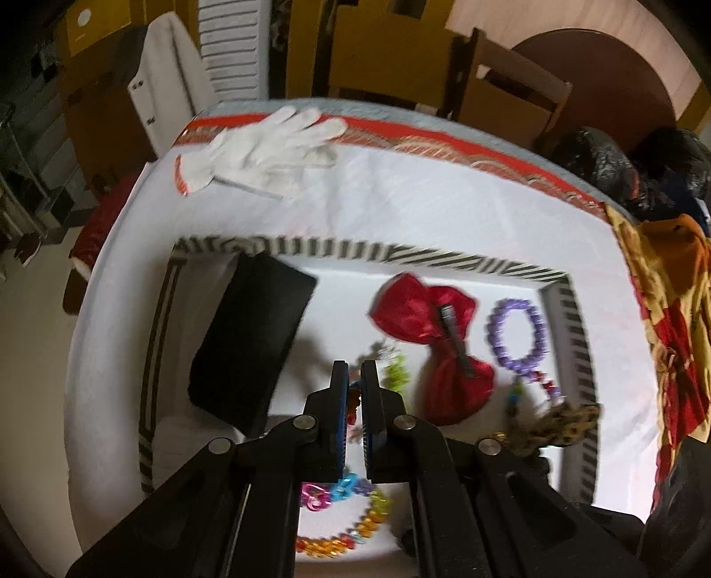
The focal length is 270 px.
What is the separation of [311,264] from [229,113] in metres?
0.282

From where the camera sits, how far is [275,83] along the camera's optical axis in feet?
2.354

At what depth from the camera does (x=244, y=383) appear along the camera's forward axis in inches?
5.31

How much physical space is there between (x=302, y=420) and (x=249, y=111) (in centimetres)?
37.7

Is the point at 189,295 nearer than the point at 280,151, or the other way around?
the point at 189,295

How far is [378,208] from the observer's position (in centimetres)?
23.9

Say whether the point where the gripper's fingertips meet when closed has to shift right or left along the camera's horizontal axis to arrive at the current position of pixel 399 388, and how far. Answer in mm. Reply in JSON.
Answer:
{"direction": "right", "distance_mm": 28}

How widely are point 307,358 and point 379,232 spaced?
121mm

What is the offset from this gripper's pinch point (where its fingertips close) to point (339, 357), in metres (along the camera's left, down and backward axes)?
(0.011, 0.004, -0.045)

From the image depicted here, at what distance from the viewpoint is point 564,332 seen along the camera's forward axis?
0.664ft

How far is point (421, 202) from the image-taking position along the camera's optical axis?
25.3 cm

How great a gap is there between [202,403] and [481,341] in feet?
0.656

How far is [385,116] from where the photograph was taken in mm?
320

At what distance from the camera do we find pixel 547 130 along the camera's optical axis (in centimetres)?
60.6

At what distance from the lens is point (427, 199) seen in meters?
0.256

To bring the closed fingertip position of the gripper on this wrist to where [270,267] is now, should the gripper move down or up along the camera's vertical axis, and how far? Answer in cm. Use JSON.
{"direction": "up", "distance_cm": 5.4}

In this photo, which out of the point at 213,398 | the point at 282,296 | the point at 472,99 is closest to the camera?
the point at 213,398

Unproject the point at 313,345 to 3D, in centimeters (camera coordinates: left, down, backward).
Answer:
(2.8, 3.1, -17.6)

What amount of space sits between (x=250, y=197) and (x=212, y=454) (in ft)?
0.706

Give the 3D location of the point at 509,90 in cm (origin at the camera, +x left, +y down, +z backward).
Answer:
(-52.8, -71.3, -62.1)

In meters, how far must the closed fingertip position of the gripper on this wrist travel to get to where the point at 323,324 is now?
0.059

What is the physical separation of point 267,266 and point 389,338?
0.095m

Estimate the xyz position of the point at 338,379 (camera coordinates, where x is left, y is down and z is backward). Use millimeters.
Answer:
(7, 32, -106)

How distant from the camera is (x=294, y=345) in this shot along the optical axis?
0.570ft

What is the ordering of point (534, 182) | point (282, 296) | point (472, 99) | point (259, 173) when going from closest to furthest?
point (282, 296)
point (259, 173)
point (534, 182)
point (472, 99)

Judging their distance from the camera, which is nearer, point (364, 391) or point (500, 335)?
point (364, 391)

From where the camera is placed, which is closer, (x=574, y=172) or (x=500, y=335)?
(x=500, y=335)
